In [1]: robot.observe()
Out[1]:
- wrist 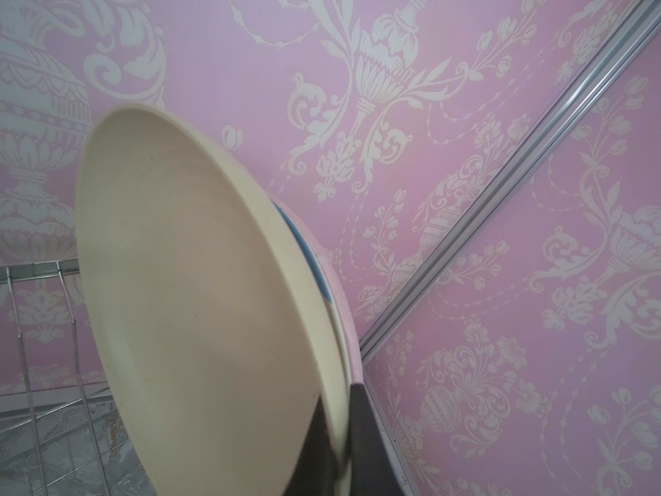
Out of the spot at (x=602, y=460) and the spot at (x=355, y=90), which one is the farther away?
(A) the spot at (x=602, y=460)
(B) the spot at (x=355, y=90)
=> (A) the spot at (x=602, y=460)
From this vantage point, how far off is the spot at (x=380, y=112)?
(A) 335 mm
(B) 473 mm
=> (A) 335 mm
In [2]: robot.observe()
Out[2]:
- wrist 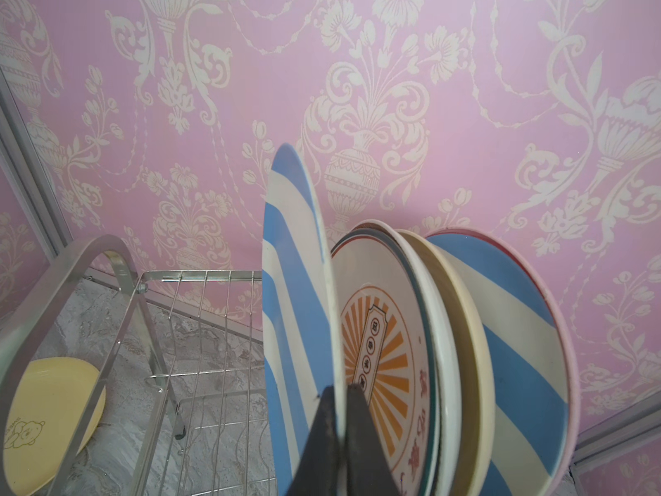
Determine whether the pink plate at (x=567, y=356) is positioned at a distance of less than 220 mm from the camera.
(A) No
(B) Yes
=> (B) Yes
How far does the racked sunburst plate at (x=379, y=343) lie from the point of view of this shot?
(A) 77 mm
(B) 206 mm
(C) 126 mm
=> (B) 206 mm
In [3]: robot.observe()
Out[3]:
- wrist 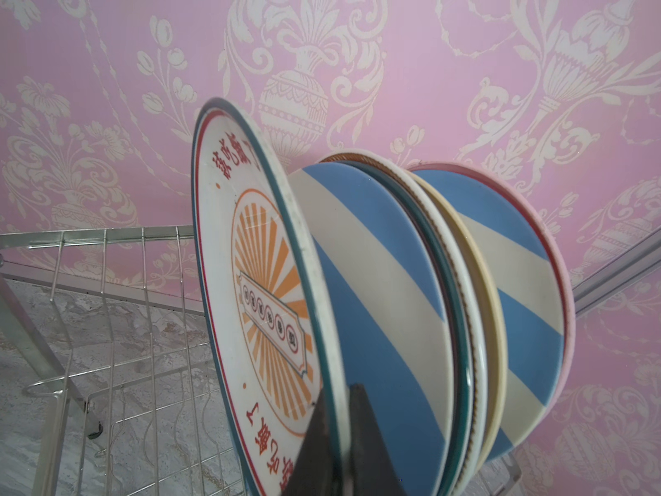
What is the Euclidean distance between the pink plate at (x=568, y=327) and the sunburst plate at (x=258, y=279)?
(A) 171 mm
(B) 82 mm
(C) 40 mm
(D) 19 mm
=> (A) 171 mm
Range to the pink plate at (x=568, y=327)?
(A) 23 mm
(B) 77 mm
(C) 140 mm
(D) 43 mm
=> (C) 140 mm
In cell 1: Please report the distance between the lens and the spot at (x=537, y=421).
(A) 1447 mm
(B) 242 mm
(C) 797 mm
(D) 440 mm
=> (D) 440 mm
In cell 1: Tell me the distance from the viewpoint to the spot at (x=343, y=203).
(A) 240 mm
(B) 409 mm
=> (B) 409 mm
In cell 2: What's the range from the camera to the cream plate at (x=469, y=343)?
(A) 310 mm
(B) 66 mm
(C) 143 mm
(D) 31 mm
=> (C) 143 mm
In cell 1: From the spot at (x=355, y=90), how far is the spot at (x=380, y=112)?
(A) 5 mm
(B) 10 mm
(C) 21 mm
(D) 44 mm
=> (D) 44 mm
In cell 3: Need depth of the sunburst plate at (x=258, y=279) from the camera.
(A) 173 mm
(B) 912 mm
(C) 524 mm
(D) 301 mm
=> (A) 173 mm
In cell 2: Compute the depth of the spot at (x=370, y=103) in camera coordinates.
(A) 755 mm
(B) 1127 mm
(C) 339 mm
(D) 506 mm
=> (C) 339 mm
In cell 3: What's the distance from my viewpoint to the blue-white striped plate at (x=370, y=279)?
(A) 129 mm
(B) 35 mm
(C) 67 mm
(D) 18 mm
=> (A) 129 mm
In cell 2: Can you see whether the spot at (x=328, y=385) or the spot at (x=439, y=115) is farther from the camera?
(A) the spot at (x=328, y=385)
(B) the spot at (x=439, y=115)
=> (B) the spot at (x=439, y=115)
